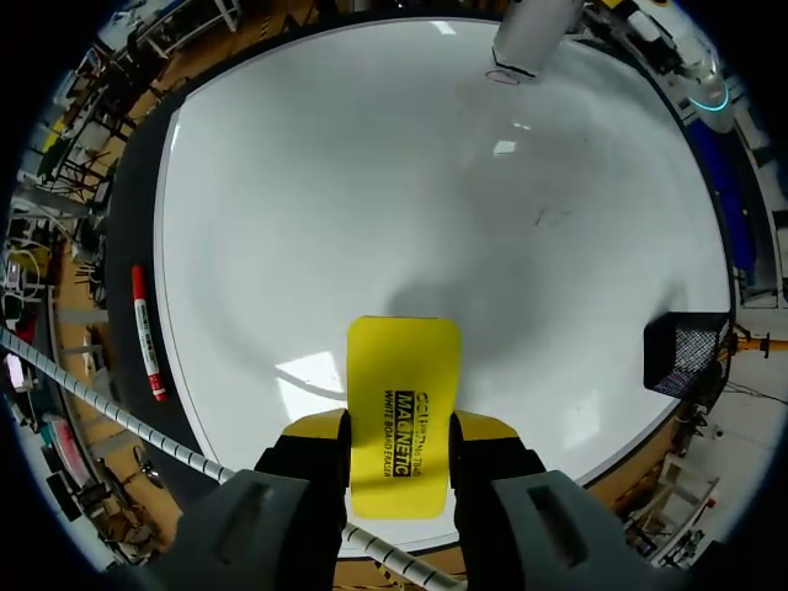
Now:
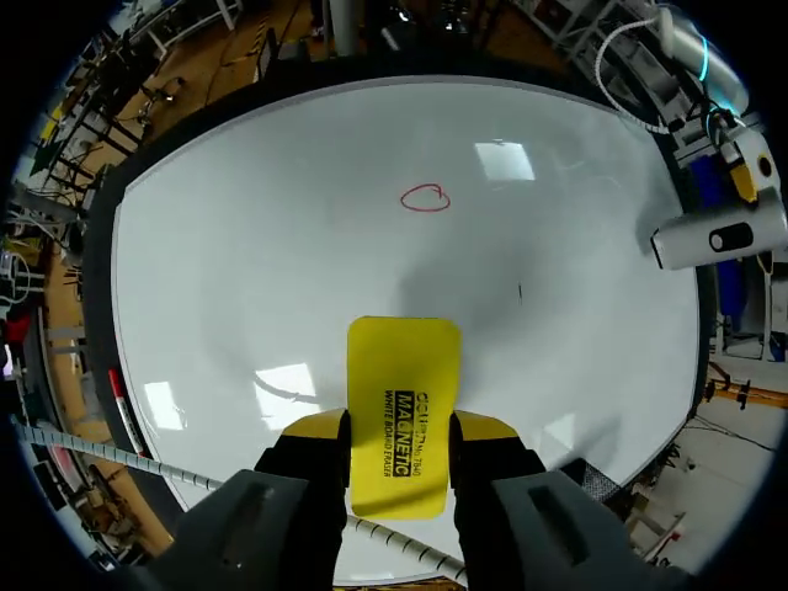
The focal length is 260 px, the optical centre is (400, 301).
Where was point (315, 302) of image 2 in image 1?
[434, 123]
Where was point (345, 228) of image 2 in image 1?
[449, 83]
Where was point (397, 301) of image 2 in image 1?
[502, 128]
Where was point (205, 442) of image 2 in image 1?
[266, 307]
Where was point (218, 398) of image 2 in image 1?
[306, 227]
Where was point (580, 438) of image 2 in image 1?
[663, 289]
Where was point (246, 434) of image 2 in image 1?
[342, 267]
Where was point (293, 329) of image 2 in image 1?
[414, 142]
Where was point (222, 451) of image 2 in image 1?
[293, 311]
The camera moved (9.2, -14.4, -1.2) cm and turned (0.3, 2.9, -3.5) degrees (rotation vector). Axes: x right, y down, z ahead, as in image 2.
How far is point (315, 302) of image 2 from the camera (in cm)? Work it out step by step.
Same point in image 1: (434, 123)
Lens distortion: too large to triangulate
Estimated depth ≈ 18.9 cm
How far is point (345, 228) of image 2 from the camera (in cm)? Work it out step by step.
Same point in image 1: (449, 83)
Lens distortion: too large to triangulate
Estimated depth ≈ 19.2 cm
